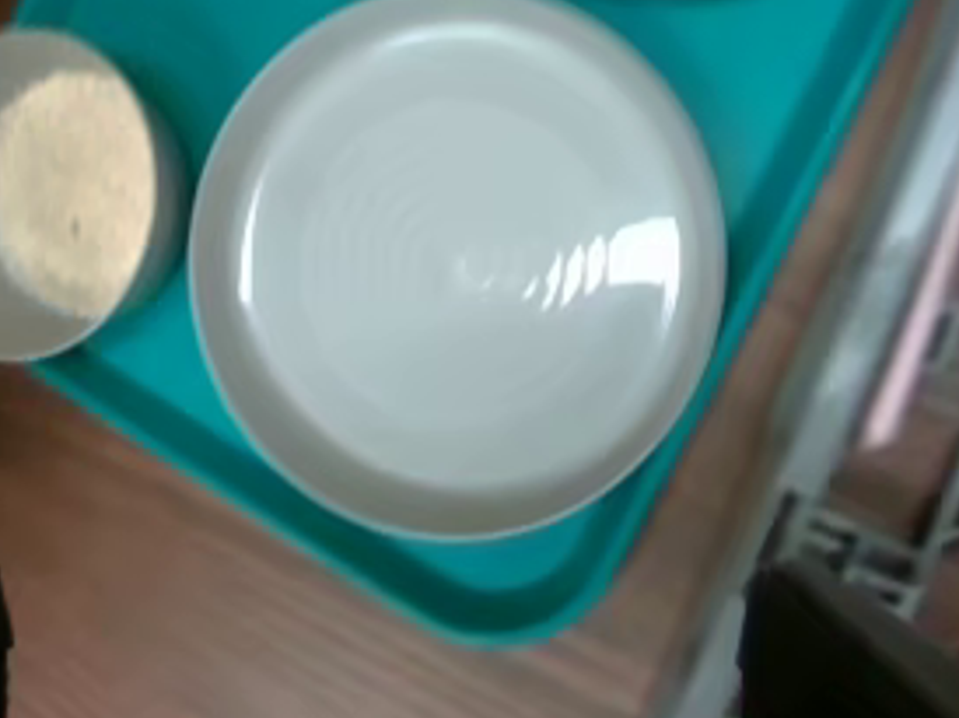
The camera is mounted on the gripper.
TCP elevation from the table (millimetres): 302
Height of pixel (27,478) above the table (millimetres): 0
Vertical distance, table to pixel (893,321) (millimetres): 52
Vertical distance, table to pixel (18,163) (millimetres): 17
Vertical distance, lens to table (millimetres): 393
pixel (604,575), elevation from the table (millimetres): 16
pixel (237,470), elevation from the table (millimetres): 0
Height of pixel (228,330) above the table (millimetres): 17
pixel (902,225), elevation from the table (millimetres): 57
